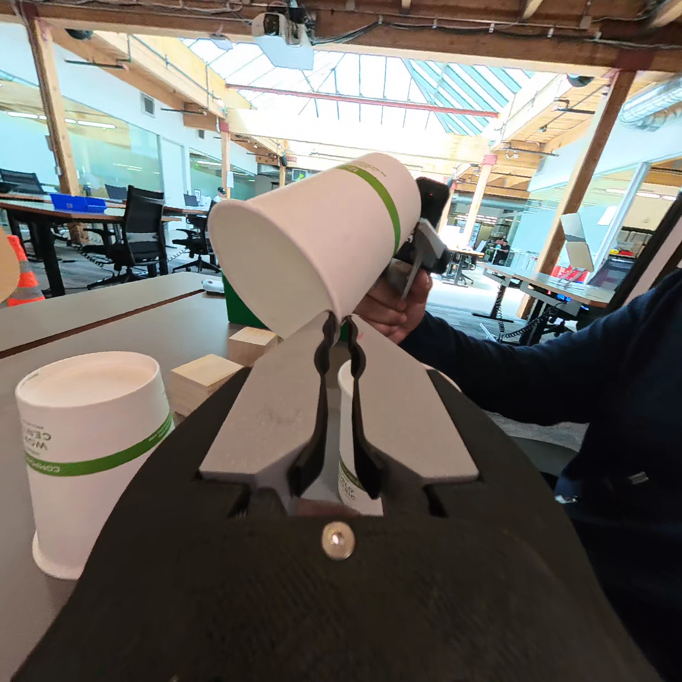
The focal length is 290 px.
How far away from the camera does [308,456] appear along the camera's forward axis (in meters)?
0.070

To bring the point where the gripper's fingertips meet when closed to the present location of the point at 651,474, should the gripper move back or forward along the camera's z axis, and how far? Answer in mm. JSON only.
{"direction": "forward", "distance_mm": 124}

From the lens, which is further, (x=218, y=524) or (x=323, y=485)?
(x=323, y=485)

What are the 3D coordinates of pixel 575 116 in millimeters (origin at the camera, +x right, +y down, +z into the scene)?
(3904, -3738, 4768)

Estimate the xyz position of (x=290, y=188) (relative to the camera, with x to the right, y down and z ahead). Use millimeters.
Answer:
(-24, -73, 137)

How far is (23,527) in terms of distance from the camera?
186 mm

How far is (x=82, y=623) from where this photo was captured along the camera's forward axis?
1.71 inches

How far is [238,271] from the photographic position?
15.8 centimetres

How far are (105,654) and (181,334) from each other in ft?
1.658

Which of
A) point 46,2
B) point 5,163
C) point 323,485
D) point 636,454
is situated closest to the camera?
point 323,485

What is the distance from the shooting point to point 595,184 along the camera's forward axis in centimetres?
436.0

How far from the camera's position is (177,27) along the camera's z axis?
140.82 inches

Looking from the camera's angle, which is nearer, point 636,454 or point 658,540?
point 658,540

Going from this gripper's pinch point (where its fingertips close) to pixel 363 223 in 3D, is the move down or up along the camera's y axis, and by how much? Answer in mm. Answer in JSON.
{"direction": "up", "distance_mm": 44}

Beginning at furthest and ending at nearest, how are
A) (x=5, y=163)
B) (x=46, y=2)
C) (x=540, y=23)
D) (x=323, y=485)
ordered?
1. (x=5, y=163)
2. (x=46, y=2)
3. (x=540, y=23)
4. (x=323, y=485)

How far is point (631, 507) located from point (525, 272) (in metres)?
3.588

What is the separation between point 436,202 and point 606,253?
5470 mm

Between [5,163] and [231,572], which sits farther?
[5,163]

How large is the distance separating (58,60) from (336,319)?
7920mm

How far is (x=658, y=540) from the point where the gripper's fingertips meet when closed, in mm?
352

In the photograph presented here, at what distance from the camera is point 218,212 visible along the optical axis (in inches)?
5.14

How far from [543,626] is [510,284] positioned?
3.557 metres

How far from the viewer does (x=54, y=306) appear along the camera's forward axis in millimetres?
515

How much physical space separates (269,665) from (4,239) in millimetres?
434

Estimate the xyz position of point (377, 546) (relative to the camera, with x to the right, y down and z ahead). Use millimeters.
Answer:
(6, 35, 49)

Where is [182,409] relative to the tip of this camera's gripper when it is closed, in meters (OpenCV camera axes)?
(-0.166, 0.086, 0.148)

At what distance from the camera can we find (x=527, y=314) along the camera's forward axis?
13.458 ft
